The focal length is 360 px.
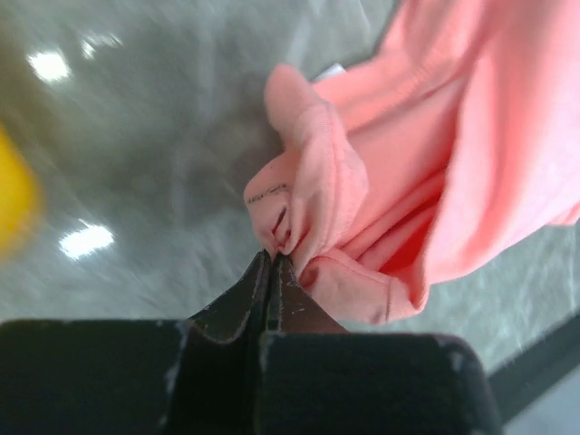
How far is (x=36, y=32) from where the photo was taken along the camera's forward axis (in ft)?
0.443

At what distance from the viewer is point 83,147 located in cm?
15.5

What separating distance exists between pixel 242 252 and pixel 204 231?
0.088 ft

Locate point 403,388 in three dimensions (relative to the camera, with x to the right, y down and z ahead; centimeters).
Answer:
(1.0, 1.4, 3.0)

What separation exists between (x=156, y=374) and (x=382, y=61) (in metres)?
0.206

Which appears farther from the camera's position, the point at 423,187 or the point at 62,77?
the point at 423,187

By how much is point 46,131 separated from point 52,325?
5.74 inches

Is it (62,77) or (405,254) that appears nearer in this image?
(62,77)

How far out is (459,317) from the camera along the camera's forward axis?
12.99 inches

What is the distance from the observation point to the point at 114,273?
180mm

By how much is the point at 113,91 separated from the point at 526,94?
8.81 inches

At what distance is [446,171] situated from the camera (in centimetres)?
20.9

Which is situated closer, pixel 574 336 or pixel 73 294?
pixel 73 294

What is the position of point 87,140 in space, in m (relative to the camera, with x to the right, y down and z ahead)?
(-0.088, -0.035, 0.154)

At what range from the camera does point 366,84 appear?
19.7cm

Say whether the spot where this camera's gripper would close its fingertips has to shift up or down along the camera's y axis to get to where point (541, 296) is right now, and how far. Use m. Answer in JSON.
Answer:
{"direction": "down", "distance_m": 0.067}

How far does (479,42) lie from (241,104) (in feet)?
0.485

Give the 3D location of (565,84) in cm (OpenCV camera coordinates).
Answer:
(16.0, -7.8, 20.3)

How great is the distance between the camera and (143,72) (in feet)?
0.507

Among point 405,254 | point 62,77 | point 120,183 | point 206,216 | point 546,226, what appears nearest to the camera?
point 62,77

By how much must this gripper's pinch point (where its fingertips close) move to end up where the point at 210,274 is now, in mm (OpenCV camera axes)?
(-39, 13, 54)

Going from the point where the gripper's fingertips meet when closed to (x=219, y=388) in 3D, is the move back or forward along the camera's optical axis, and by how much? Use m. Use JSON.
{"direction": "back", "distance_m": 0.095}

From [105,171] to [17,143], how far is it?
1.34 inches

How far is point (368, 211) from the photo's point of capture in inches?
7.91

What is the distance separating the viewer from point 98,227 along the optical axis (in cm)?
16.9

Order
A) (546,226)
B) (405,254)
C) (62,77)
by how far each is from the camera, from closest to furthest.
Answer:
(62,77), (405,254), (546,226)

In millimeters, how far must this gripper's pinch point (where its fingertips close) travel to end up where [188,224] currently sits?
62
